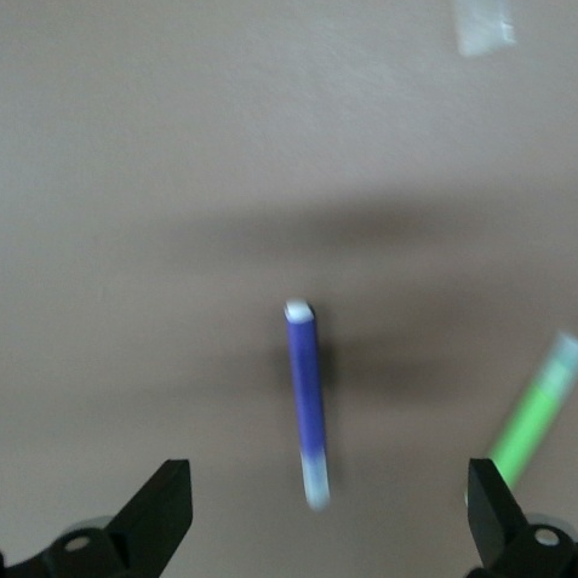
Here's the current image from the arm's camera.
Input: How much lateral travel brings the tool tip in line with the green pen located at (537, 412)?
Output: Probably 4.5in to the right.
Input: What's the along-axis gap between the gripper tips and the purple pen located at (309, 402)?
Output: 4.6in along the approach axis.
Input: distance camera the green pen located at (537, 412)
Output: Roughly 10.9in from the viewpoint.
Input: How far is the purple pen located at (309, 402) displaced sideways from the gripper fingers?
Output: About 0.8in to the left.
